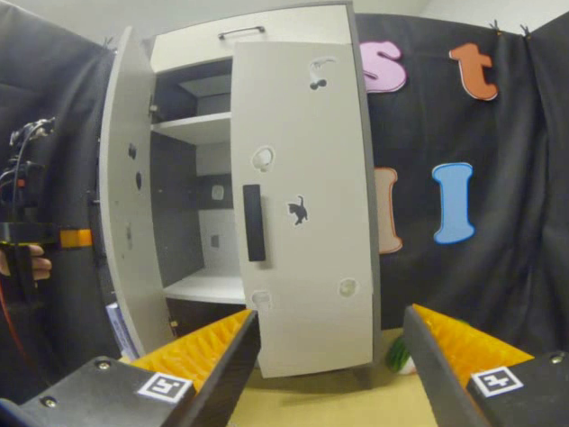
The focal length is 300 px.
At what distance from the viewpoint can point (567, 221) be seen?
0.665 m

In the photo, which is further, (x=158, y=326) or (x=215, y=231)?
(x=215, y=231)

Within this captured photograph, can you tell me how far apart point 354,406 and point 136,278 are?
0.616 m

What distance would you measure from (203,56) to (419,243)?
91.6cm

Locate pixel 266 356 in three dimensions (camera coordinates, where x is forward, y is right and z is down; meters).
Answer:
(0.544, -0.050, 0.342)

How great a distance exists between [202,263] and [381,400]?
69.4cm

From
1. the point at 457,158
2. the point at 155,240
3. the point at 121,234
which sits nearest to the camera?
the point at 121,234

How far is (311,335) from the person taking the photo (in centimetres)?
55.8

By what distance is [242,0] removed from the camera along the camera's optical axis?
1.798 metres

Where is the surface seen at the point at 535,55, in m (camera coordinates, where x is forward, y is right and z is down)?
(0.682, 1.032, -0.751)

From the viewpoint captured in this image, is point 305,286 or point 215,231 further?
point 215,231

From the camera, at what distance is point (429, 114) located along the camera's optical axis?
0.840 meters

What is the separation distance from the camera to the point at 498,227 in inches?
32.89

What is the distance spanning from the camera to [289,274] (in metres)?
0.550

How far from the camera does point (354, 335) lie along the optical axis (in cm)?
56.1

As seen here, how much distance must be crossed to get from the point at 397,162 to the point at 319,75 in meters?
0.492

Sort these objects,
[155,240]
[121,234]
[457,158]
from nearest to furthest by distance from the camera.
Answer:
[121,234] < [155,240] < [457,158]

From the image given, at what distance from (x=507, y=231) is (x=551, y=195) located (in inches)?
10.21

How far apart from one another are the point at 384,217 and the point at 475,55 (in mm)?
829

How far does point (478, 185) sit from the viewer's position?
33.36 inches

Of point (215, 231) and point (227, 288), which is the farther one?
point (215, 231)

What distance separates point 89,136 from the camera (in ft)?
2.340

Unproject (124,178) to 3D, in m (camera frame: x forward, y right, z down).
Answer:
(0.478, -0.302, -0.066)
